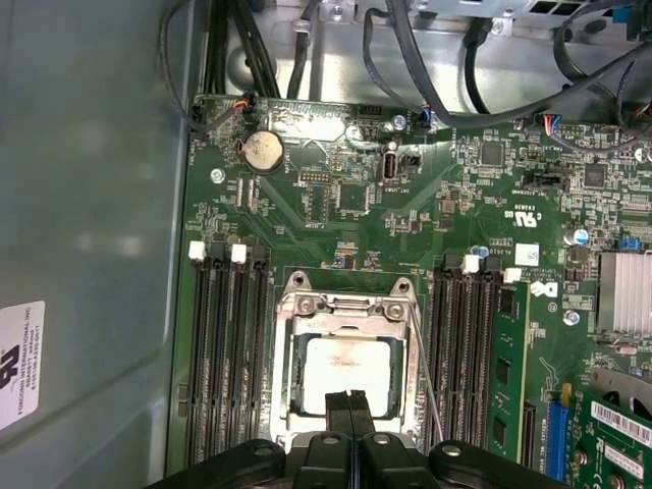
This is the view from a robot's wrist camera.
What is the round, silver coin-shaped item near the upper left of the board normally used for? It is a battery that normally keeps the clock and settings powered when the computer is switched off.
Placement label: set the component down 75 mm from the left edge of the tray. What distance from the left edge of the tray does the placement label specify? The label specifies 75 mm.
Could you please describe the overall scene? A green motherboard is mounted inside a grey metal computer case, with a processor held in a metal frame and memory slots on both sides of it. Dark cables run along the top of the board, and a round coin-cell battery sits near its upper left. A black gripper reaches in from the bottom of the view towards the processor.
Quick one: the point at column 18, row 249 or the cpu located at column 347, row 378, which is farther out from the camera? the cpu located at column 347, row 378
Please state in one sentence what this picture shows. The picture shows a black gripper positioned over the processor on a green motherboard inside an open metal computer case.
